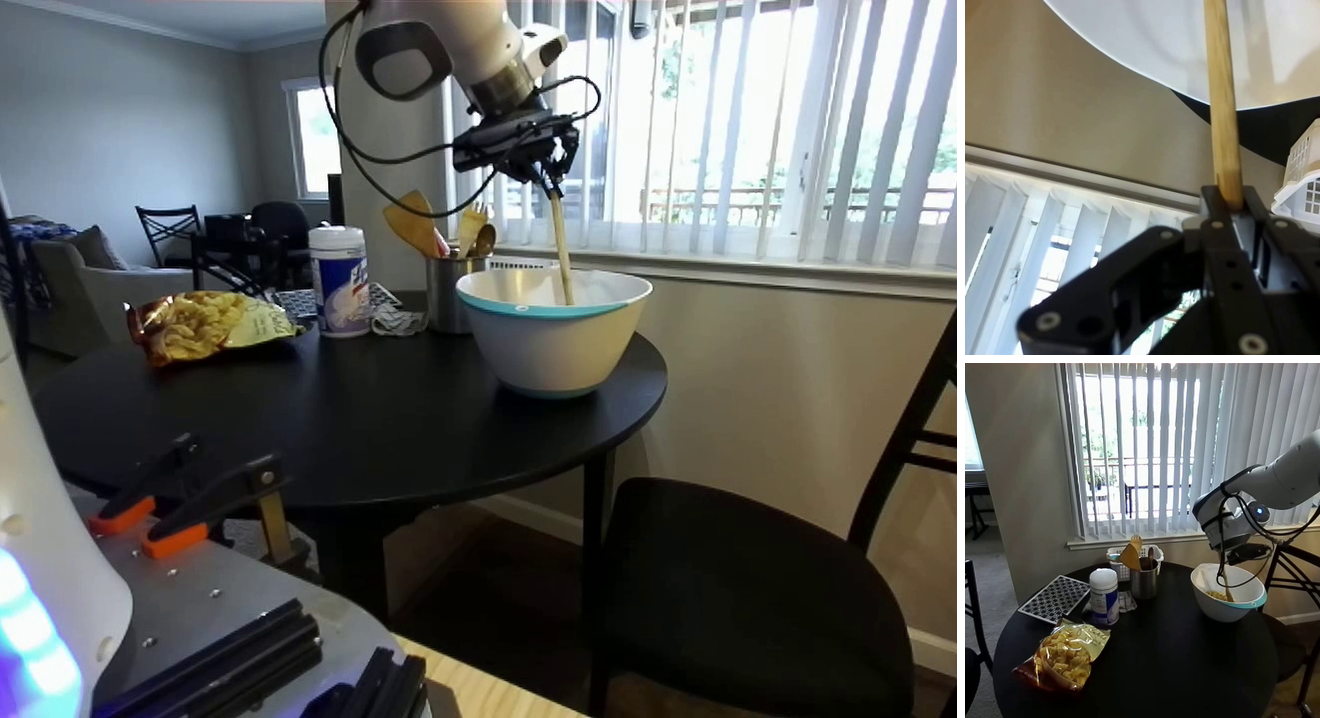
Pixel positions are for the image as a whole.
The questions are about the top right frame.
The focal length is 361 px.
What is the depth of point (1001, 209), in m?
0.751
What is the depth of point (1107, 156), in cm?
74.0
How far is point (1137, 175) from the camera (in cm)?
73.4
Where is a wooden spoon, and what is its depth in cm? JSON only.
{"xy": [1224, 113], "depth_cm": 16.2}
